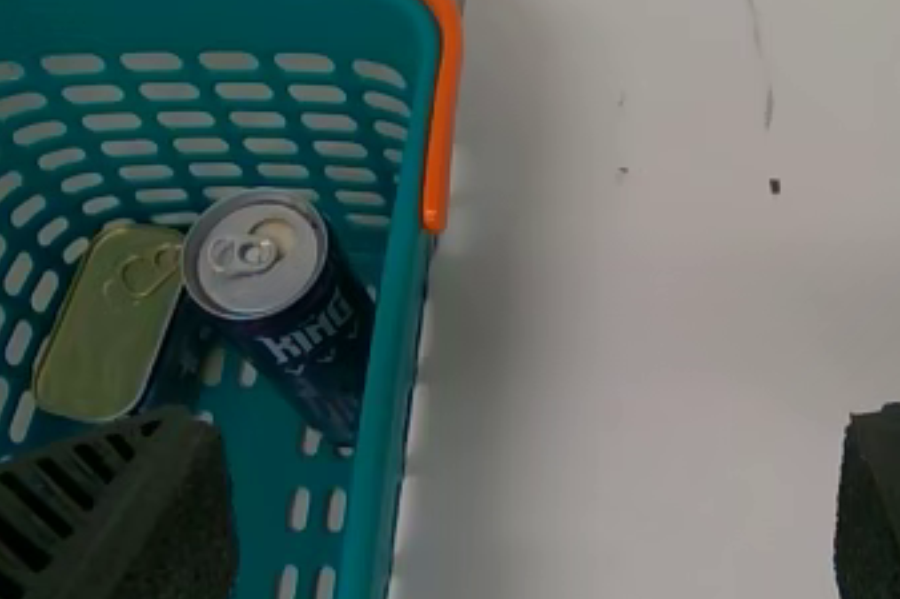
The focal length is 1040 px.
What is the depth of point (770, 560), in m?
0.34
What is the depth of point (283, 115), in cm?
46.3
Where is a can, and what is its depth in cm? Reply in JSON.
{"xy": [270, 275], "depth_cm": 37.5}
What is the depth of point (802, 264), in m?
0.38
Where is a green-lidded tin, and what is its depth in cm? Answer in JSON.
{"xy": [121, 355], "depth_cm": 48.2}
